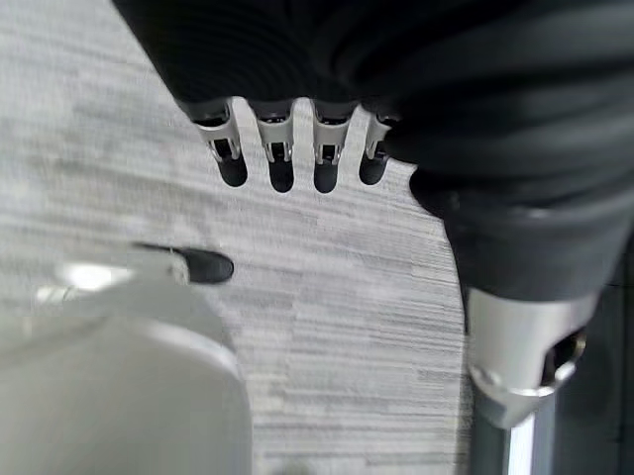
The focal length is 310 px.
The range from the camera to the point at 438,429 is 70.6 centimeters.
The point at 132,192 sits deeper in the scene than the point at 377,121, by 41.2 centimeters.
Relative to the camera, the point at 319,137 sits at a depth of 16.0 centimeters.
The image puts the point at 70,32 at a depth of 53.2 centimeters.
